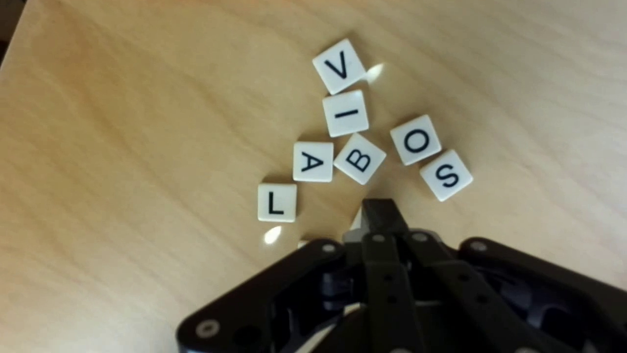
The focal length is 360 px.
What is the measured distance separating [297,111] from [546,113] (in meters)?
0.116

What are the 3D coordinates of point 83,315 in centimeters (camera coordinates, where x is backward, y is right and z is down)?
(-19.4, -12.6, 7.4)

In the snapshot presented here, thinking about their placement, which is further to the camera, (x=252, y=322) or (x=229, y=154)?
(x=229, y=154)

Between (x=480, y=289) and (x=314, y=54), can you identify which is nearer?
(x=480, y=289)

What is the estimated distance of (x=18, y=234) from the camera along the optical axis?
0.613 ft

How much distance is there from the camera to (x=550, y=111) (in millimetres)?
167

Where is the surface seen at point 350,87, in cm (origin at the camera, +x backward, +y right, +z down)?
(-16.7, 1.6, -4.3)

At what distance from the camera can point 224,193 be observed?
178 millimetres

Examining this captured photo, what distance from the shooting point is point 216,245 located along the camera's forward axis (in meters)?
0.184

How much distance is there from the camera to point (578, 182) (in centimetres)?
17.2

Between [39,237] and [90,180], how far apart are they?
4.3cm

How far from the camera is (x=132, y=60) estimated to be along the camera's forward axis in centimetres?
16.8

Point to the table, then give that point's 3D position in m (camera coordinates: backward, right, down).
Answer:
(123,171), at (-0.178, -0.096, -0.004)

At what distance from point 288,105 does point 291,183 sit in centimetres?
3.7

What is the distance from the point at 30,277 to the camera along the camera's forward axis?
191mm

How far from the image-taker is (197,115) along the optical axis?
17.2 centimetres

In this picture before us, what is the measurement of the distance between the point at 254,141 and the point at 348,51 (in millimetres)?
60
